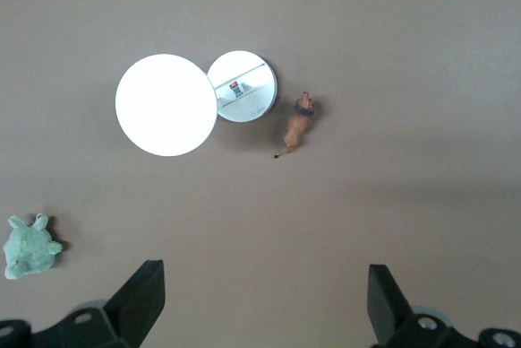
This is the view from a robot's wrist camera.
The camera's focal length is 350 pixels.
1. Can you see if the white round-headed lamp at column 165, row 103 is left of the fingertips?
yes
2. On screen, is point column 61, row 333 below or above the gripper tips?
below
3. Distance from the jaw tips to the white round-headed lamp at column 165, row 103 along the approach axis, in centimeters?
24.5 centimeters
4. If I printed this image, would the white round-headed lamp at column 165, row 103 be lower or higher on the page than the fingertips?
higher
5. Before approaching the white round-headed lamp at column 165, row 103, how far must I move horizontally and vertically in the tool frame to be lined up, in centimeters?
13.2 centimeters to the left and 9.8 centimeters up
